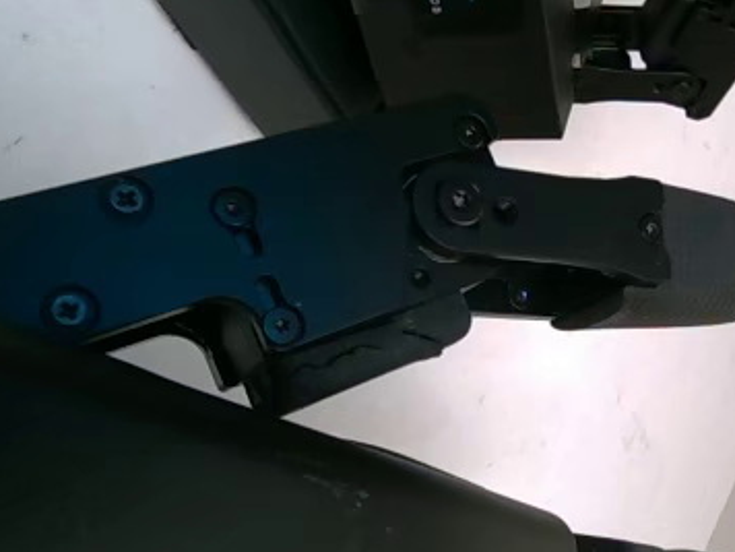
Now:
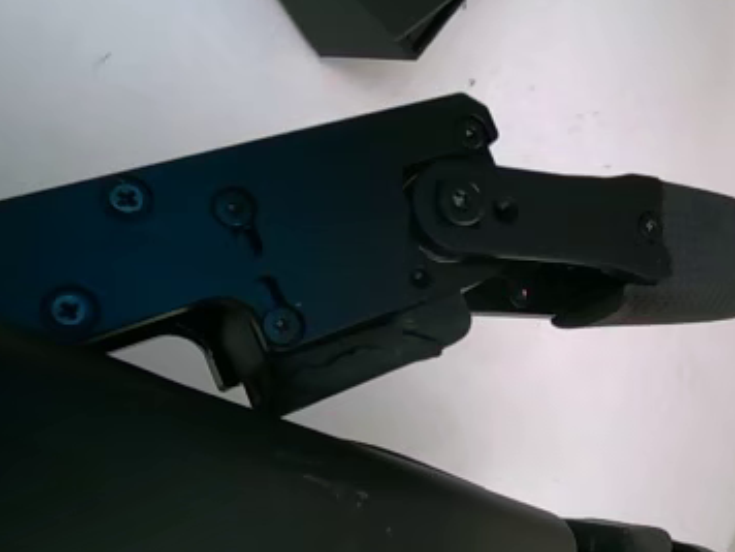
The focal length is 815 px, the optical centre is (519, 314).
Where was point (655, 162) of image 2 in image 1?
hidden
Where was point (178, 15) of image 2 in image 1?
[106, 97]
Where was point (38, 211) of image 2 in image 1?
on the gripper
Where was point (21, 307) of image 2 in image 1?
on the gripper
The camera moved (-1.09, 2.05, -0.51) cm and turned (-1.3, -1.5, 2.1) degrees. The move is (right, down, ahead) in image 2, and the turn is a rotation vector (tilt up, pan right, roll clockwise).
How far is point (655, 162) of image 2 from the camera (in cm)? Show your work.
In image 1: hidden, so can't triangulate
Estimated depth ≈ 39.1 cm
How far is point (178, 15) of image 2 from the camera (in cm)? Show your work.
In image 1: (106, 97)
Lens distortion: small
Corrected for the turn = (106, 97) rotated by (1.3, 1.5, -2.1) degrees = (122, 95)
Shift in y = 95 − 15 = 80 px
Pixels from centre = 95 − 314 = -219 px
Depth = (focal length × move down − pixels from centre × move ahead) ÷ shift = (815 × 2.05 − (-219) × (-0.51)) ÷ 80 = (1670.75 − 111.69) ÷ 80 = 1559.06 ÷ 80 = 19.5 cm
